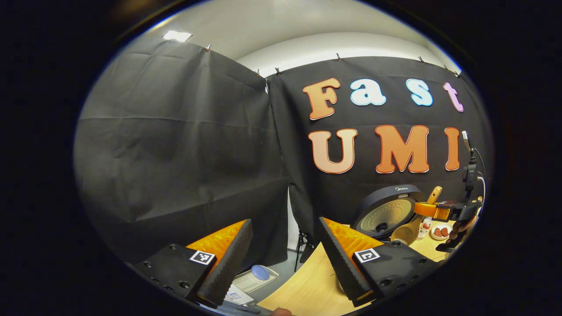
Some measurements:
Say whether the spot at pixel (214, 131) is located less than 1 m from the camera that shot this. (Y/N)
Y
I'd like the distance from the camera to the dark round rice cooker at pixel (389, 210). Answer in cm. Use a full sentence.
The estimated depth of the dark round rice cooker at pixel (389, 210) from the camera is 29.7 cm.
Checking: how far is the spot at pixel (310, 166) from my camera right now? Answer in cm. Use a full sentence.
The spot at pixel (310, 166) lies at roughly 106.5 cm from the camera.
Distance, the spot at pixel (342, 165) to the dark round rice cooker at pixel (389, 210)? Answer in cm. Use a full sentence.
The distance of the spot at pixel (342, 165) from the dark round rice cooker at pixel (389, 210) is about 59.5 cm.
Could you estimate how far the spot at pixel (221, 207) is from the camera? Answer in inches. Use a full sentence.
The distance from the camera to the spot at pixel (221, 207) is 21.4 in.
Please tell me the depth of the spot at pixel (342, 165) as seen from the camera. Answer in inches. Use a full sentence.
The range from the camera to the spot at pixel (342, 165) is 34.3 in.
